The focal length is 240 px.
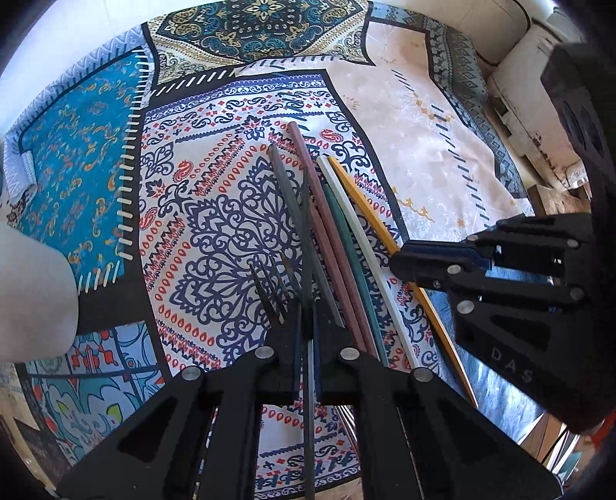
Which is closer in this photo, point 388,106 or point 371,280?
point 371,280

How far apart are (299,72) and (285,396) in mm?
238

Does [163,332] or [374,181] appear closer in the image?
[163,332]

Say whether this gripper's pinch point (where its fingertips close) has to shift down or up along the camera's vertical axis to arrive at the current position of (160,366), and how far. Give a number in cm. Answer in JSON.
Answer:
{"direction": "down", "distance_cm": 3.5}

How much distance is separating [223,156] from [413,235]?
140 mm

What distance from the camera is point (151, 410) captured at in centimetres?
4.5

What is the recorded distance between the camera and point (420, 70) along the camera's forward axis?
22.1 cm

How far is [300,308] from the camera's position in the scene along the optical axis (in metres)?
0.108

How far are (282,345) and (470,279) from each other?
8.3cm

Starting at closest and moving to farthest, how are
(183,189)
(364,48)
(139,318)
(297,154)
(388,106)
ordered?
(139,318) < (183,189) < (297,154) < (388,106) < (364,48)

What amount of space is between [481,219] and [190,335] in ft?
0.800

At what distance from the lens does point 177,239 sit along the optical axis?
0.414 ft

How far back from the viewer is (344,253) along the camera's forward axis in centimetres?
13.7

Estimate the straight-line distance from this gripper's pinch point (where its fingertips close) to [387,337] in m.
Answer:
0.053

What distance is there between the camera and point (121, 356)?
101mm

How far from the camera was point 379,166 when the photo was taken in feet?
0.527

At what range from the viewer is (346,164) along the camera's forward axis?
156 millimetres

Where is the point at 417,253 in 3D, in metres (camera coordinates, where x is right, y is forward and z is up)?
(0.060, 0.121, -0.003)

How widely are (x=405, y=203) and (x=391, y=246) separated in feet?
0.129

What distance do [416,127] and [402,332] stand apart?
17.4cm

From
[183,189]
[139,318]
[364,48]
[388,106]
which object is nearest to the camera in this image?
[139,318]

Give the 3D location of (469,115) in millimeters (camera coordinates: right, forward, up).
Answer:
(209, 219, 172)

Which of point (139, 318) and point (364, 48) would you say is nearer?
point (139, 318)

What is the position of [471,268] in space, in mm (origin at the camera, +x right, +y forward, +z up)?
(77, 92, -10)

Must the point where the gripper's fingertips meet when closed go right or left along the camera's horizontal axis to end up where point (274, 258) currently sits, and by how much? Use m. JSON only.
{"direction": "left", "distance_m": 0.019}

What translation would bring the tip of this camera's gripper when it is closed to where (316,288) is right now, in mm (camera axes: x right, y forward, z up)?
(5, 3, 12)

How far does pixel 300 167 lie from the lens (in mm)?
151
